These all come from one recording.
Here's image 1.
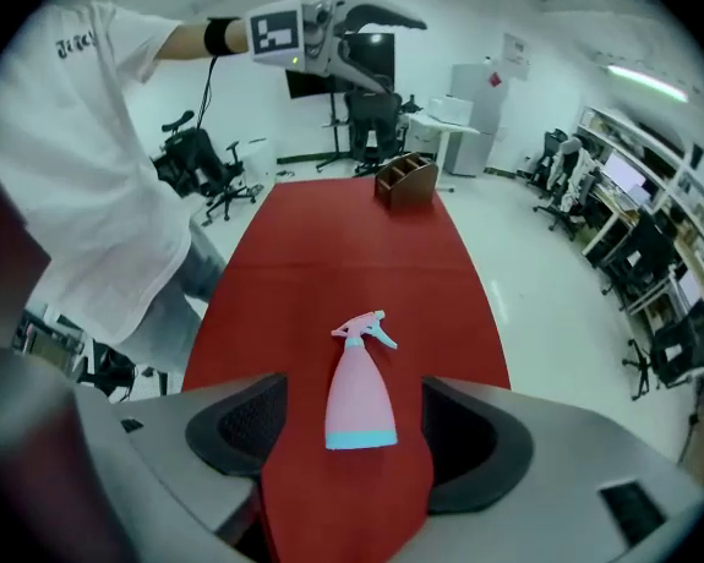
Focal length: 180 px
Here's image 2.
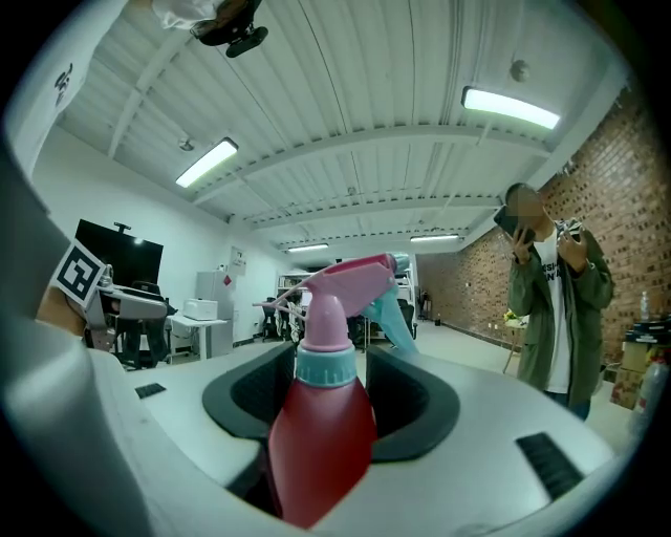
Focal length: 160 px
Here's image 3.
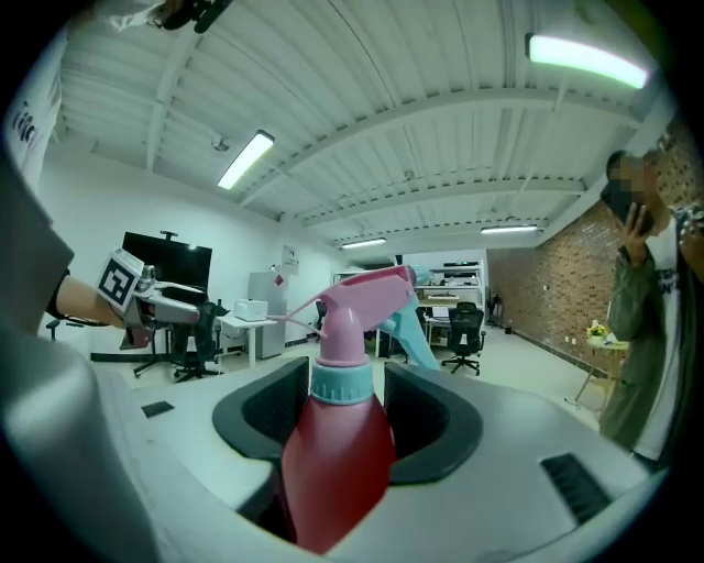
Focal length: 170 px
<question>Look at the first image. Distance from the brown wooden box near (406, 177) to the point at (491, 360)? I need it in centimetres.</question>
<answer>47.1 cm.</answer>
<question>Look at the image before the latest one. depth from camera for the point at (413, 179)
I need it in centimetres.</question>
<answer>204.7 cm.</answer>
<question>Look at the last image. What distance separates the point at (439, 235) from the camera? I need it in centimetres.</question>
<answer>359.1 cm.</answer>
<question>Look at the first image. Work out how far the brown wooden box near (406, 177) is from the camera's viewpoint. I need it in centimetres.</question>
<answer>45.2 cm.</answer>
